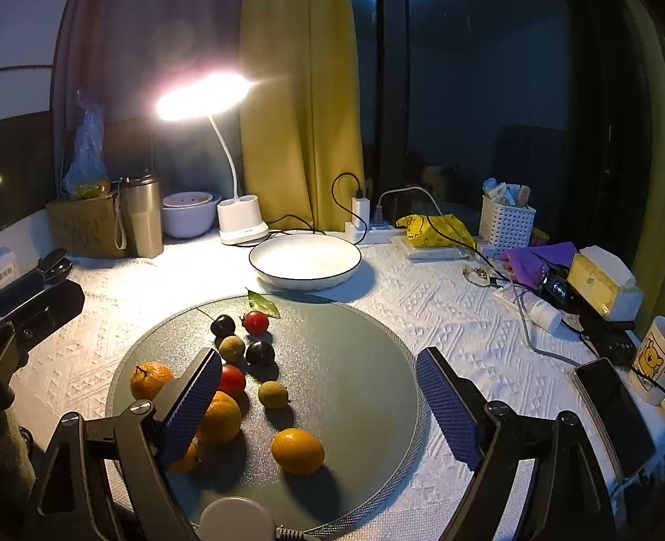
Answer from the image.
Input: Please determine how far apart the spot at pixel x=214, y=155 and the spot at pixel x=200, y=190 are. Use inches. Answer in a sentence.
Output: Between the spot at pixel x=214, y=155 and the spot at pixel x=200, y=190, the distance is 4.3 inches.
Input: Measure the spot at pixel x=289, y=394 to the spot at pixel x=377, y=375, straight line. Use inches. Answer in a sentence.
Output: The 3D distance between the spot at pixel x=289, y=394 and the spot at pixel x=377, y=375 comes to 3.4 inches.
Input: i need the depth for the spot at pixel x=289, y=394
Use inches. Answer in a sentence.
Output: The photo places the spot at pixel x=289, y=394 at a depth of 9.1 inches.
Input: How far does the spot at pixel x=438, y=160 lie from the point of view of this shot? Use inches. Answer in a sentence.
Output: The range from the camera to the spot at pixel x=438, y=160 is 24.1 inches.
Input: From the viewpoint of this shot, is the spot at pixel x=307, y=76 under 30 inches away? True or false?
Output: true
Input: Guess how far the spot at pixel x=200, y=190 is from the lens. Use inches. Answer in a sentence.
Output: The camera's distance to the spot at pixel x=200, y=190 comes out to 24.2 inches.
